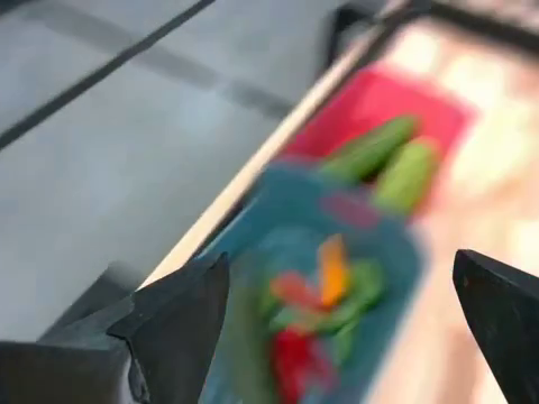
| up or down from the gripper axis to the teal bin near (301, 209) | down |
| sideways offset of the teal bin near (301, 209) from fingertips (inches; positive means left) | 0.7 |
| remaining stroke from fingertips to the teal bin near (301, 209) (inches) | 7.8 |
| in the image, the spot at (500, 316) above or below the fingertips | below |
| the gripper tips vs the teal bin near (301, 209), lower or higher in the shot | lower |
